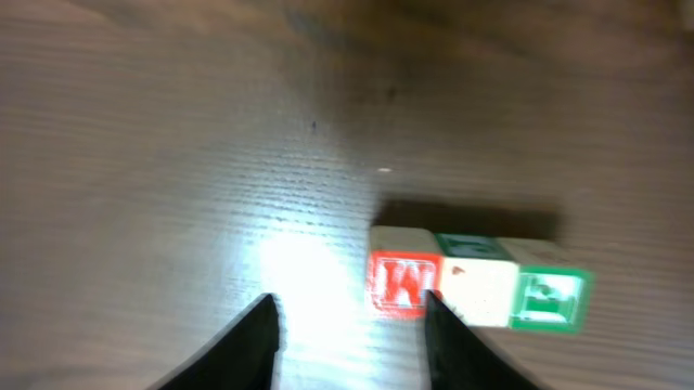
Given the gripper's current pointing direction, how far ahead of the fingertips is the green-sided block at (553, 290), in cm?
4.5
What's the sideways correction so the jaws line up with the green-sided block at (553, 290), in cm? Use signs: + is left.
-8.8
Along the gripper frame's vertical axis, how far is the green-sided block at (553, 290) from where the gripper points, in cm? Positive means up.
-2.7
